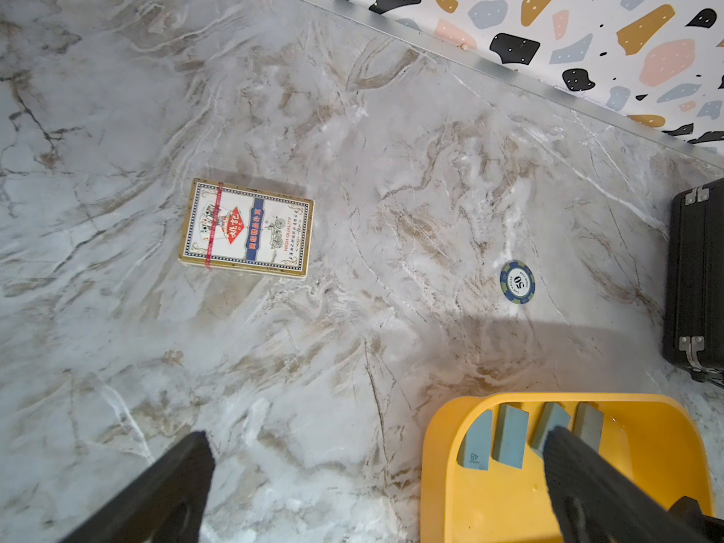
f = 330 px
Question: Can you confirm the jaws are lined up with the printed card pack seen at (247, 228) to within 5 cm? Answer in JSON.
Answer: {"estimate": false}

Question: From the camera, how far is the printed card pack seen at (247, 228)? Measure in cm. Round it. Answer in JSON.
Answer: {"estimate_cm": 25}

Question: I need the approach-axis distance from the fingertips to the small round poker chip seen at (516, 282). Measure in cm. Round it. Answer in JSON.
Answer: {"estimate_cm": 22}

